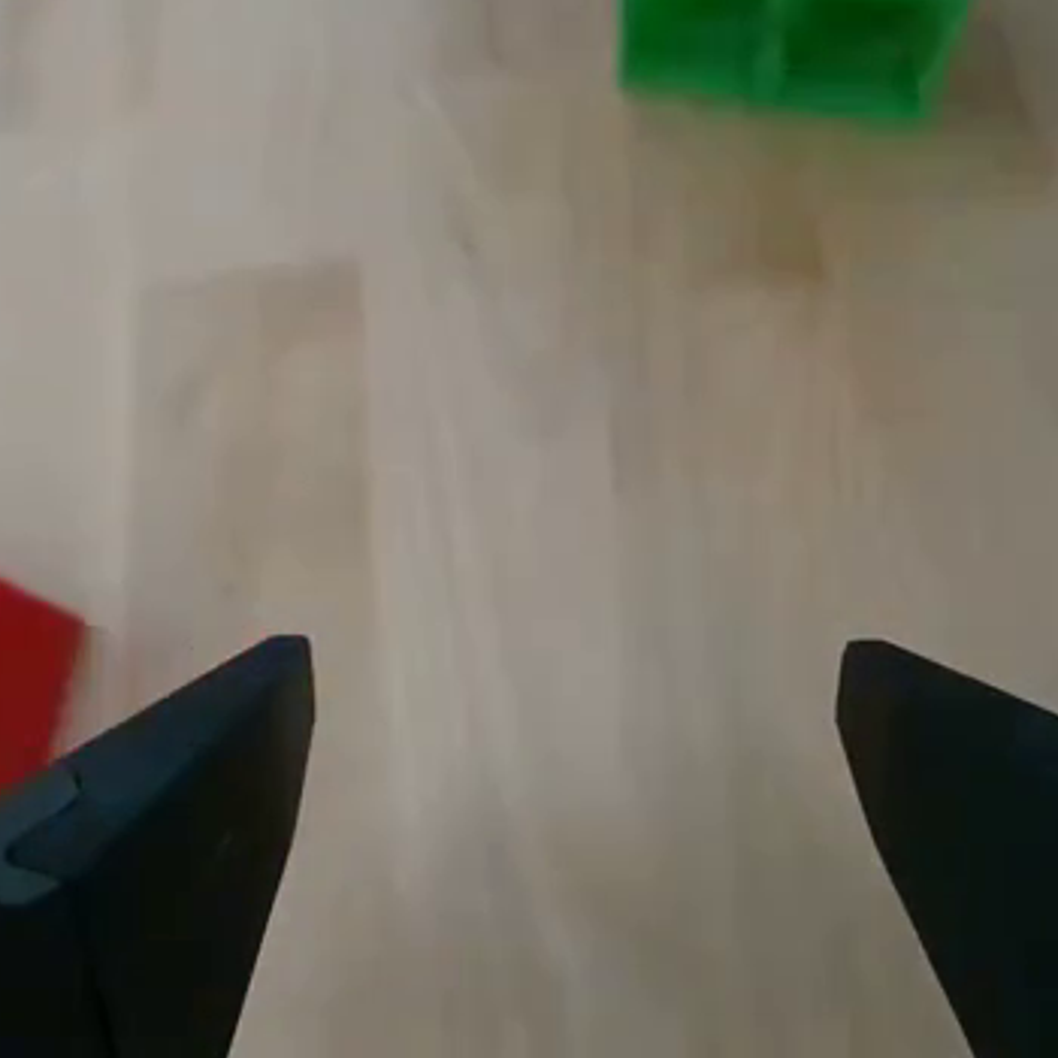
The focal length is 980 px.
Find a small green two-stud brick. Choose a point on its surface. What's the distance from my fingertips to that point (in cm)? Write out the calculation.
Where the fingertips would meet: pixel (582, 699), depth ≈ 11.0 cm
Small green two-stud brick: pixel (808, 43), depth ≈ 19.4 cm
Forward = object depth - fingertip depth = 19.4 - 11.0 = 8.4 cm
Right of the fingertips ≈ 5.3 cm
Down from the fingertips ≈ -11.5 cm
Distance = √(forward² + right² + down²) = √(8.4² + 5.3² + (-11.5)²) = 15.2 cm
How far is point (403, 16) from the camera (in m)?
0.23
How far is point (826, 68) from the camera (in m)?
0.20
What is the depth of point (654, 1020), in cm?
15.0
